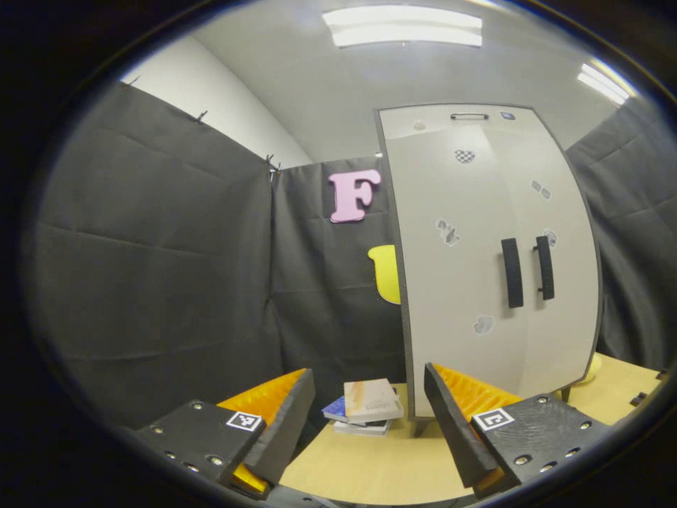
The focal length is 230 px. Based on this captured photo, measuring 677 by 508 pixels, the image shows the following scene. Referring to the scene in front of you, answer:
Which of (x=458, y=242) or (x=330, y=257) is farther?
(x=330, y=257)

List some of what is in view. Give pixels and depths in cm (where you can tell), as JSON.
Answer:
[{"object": "tall light-grey two-door shoe cabinet", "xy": [476, 282], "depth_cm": 44.8}, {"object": "pale wooden tabletop", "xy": [377, 466]}]

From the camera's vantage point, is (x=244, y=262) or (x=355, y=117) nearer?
(x=244, y=262)

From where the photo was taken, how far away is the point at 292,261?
1248 millimetres

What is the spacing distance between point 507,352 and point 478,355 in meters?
0.079

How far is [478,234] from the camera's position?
1.502 ft

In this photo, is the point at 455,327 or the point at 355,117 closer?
the point at 455,327

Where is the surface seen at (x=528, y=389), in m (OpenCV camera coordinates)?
(0.491, 0.419, 0.326)

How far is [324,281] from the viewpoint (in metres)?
1.205

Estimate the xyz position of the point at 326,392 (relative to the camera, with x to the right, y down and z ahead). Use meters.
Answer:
(-0.095, 0.884, 1.052)

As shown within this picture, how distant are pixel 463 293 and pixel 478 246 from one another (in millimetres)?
130

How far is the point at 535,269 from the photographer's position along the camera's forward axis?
38.9 cm

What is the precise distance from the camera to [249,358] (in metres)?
0.911

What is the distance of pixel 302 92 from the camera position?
1858mm

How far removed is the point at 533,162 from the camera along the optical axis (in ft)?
1.314

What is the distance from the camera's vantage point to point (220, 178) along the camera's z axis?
100.4 cm

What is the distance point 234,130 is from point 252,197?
981 millimetres

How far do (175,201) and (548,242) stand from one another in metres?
1.255
